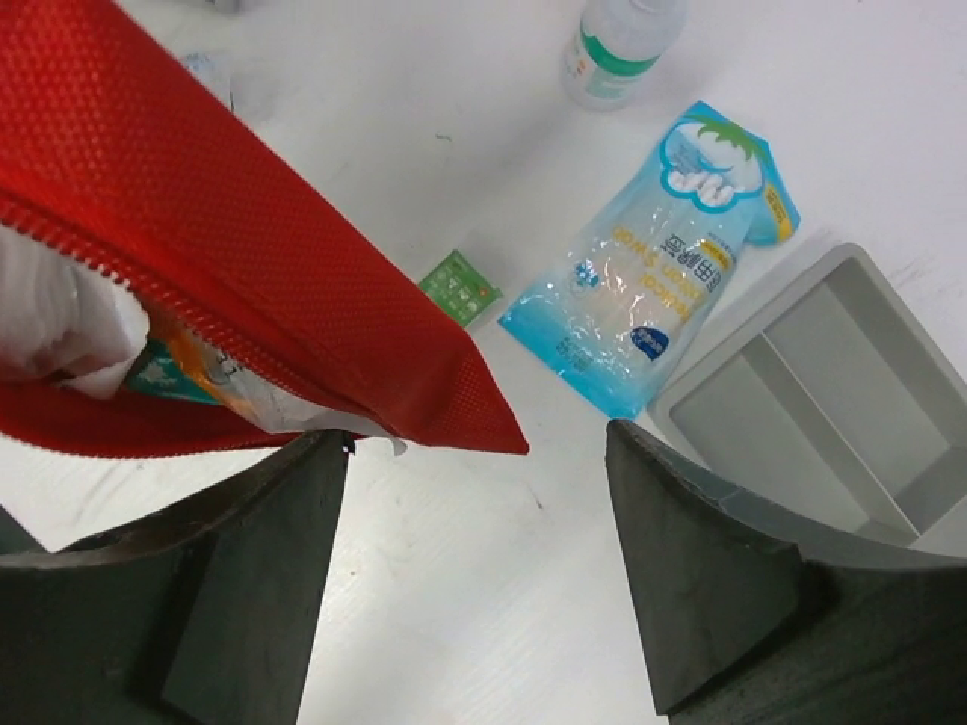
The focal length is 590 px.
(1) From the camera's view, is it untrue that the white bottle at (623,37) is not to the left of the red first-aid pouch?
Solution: No
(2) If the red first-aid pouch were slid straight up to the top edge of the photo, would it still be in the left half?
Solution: Yes
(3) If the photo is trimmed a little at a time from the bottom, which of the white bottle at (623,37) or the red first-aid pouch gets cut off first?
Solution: The red first-aid pouch
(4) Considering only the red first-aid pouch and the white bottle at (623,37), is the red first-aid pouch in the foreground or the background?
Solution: The foreground
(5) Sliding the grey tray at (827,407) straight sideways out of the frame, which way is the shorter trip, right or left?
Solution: Right
